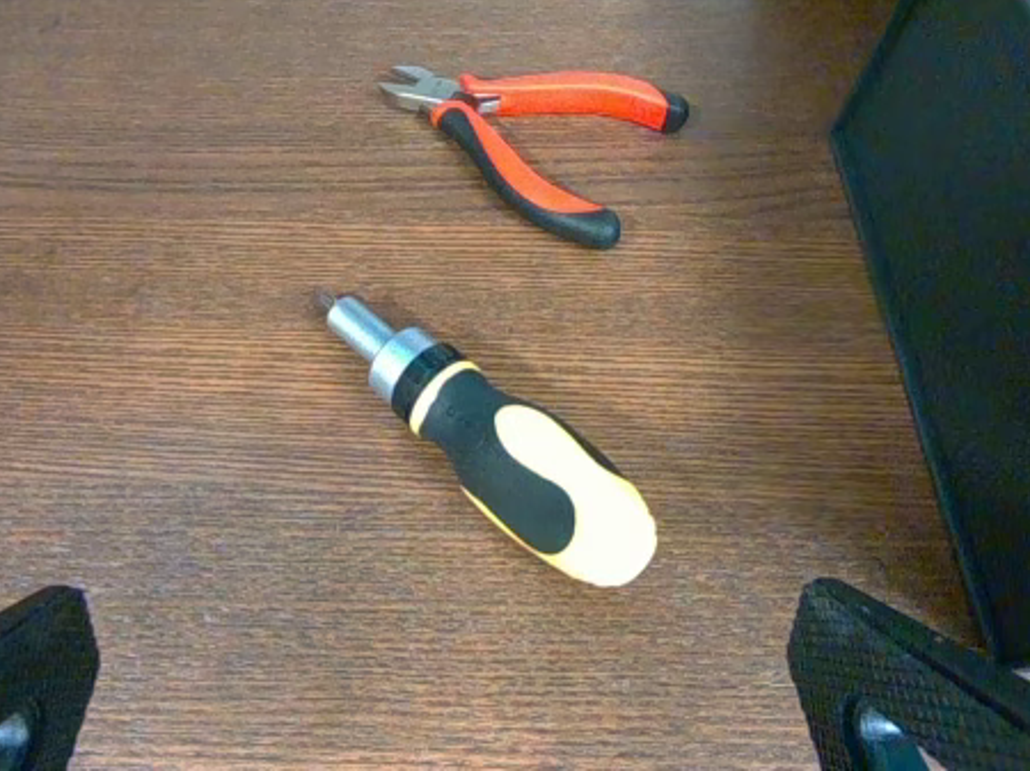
width across the yellow-black screwdriver = 2.4 cm.
estimated depth of the yellow-black screwdriver = 17.8 cm.
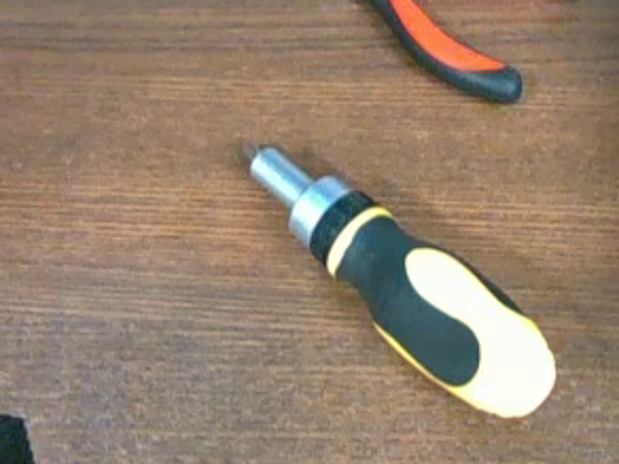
width across the yellow-and-black screwdriver = 2.4 cm.
estimated depth of the yellow-and-black screwdriver = 17.8 cm.
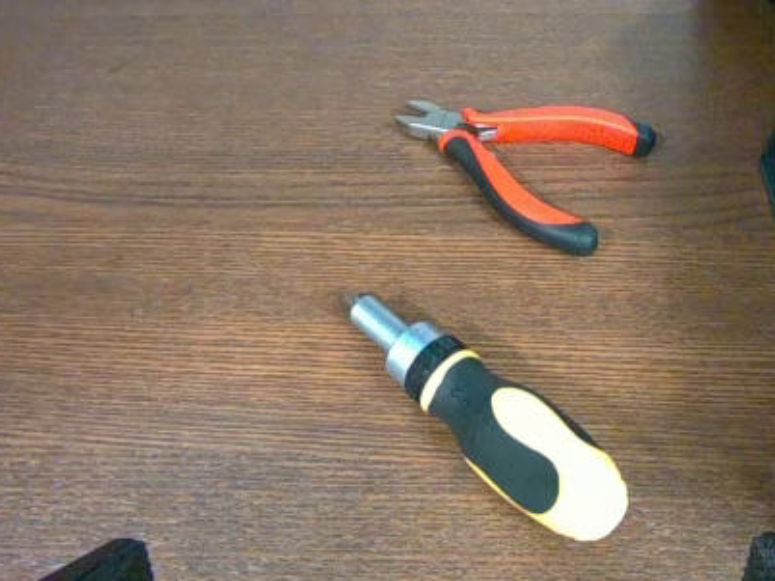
estimated depth of the yellow-and-black screwdriver = 18.0 cm.
